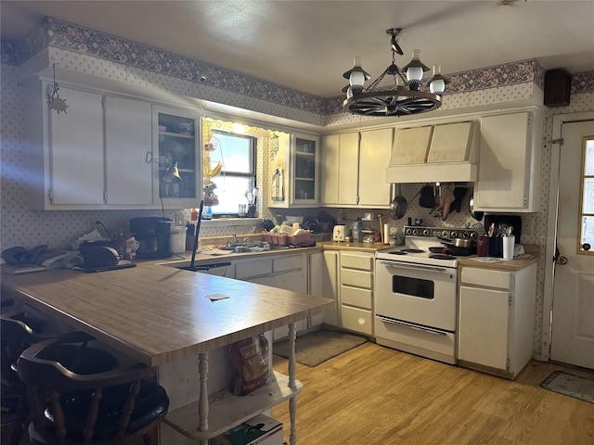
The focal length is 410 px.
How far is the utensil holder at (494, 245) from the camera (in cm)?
347.9
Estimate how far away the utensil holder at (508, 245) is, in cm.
335.9
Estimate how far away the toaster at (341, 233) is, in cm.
460.5
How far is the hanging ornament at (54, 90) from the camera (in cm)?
264.5
